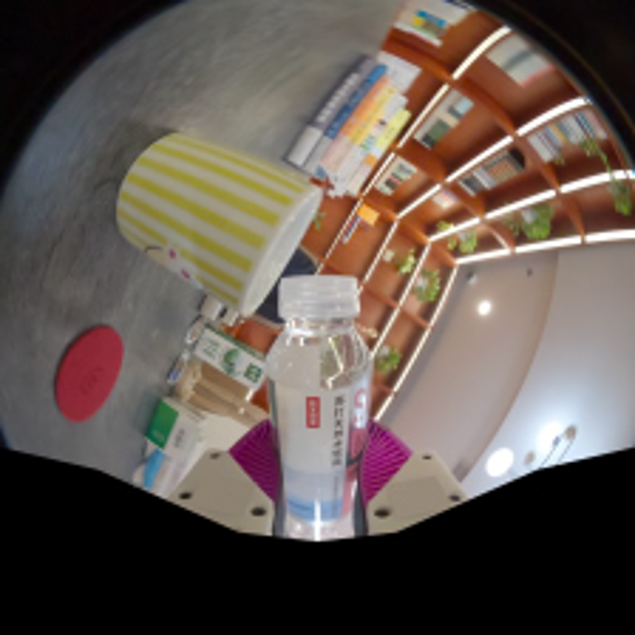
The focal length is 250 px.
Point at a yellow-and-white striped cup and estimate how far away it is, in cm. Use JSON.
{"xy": [219, 216], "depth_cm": 8.6}
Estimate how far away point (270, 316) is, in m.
0.95
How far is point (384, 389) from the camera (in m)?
2.42
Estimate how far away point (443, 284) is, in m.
2.50
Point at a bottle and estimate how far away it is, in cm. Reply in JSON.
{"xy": [321, 398], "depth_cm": 9.3}
